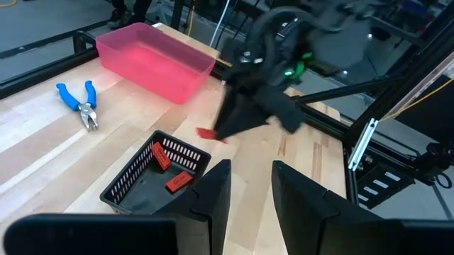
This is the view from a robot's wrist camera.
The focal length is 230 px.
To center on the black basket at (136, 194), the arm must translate left.
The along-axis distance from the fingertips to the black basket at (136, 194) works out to 23 cm.
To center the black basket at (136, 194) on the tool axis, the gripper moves 17 cm to the left and 18 cm down.
